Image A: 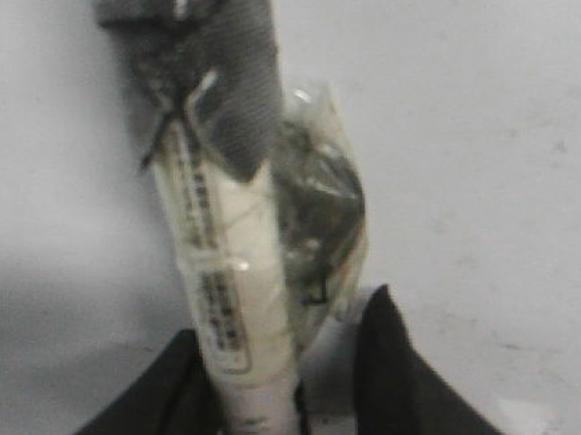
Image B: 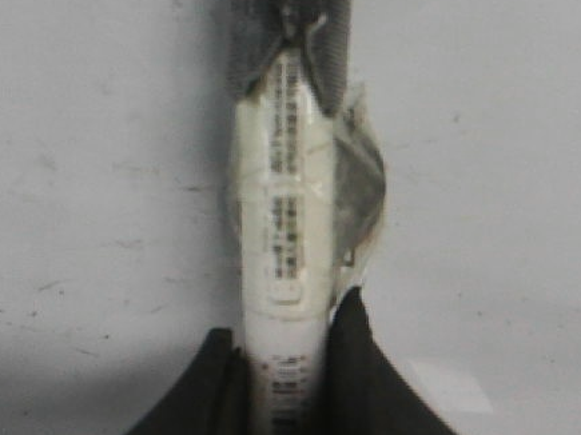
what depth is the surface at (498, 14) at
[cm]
12.5 centimetres
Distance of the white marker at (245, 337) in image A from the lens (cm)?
9.8 centimetres
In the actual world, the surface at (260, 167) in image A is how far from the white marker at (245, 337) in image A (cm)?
2.6 centimetres
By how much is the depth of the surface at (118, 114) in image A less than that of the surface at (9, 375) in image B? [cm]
4.8 centimetres
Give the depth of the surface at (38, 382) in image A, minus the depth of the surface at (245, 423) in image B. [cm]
3.2 centimetres
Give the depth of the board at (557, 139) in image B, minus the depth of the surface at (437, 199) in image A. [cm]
2.5 centimetres
